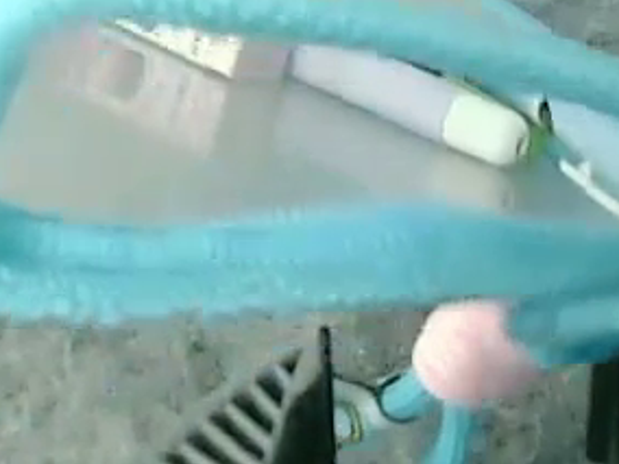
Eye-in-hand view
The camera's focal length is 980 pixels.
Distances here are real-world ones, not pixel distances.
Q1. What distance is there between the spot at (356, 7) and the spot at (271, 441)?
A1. 48 mm

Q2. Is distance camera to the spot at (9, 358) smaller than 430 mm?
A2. yes

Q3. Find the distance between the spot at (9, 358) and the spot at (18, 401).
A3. 12 mm

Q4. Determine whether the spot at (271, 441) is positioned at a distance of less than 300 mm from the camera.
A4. yes

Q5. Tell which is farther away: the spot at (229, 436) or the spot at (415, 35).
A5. the spot at (229, 436)

